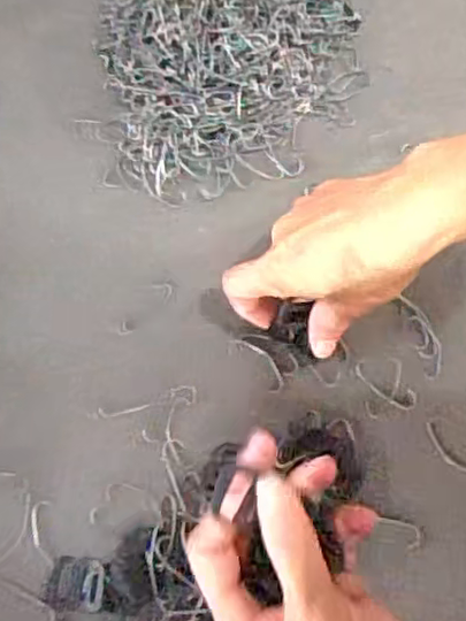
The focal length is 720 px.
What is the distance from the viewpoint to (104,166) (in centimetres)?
45.1

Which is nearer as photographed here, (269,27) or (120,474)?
(120,474)

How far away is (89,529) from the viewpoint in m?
0.40

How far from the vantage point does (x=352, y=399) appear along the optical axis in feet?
1.34

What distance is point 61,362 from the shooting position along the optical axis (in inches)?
16.47

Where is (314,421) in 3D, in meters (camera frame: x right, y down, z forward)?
(0.045, 0.061, 0.406)

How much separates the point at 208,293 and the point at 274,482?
0.508 feet

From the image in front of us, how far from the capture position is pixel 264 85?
449mm

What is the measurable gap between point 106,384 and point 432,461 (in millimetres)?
185

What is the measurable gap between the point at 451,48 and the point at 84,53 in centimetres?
24.6

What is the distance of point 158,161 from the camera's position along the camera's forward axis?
446mm

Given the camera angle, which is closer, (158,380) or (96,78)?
(158,380)

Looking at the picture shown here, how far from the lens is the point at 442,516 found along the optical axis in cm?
39.0

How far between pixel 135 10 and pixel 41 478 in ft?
0.96

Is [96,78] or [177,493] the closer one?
[177,493]

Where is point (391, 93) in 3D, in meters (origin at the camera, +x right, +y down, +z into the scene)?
(0.103, -0.141, 0.459)

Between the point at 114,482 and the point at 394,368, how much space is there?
0.546 ft

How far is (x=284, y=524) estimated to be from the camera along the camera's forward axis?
29.4 centimetres

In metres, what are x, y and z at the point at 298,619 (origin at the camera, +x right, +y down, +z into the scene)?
(0.025, 0.116, 0.283)

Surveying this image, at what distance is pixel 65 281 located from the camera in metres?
0.43

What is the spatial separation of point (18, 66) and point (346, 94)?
215mm
